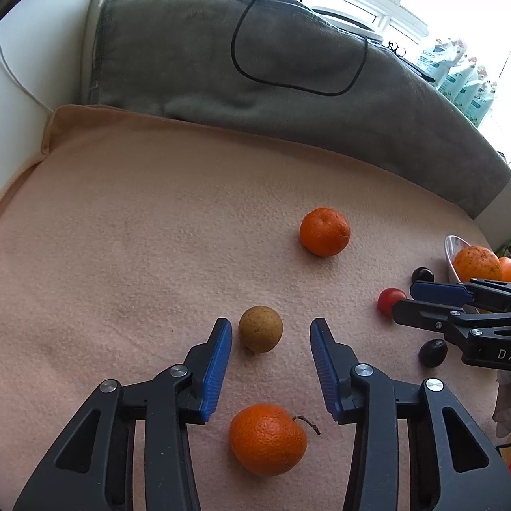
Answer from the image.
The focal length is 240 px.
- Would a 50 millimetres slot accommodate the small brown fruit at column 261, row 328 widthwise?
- Yes.
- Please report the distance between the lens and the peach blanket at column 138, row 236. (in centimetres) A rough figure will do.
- Roughly 15 centimetres.
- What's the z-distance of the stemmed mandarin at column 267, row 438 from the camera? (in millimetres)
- Roughly 78 millimetres.
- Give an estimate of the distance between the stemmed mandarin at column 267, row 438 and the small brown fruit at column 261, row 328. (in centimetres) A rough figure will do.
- Roughly 6 centimetres.
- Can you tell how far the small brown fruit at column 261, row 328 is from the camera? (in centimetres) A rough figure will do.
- Roughly 12 centimetres.
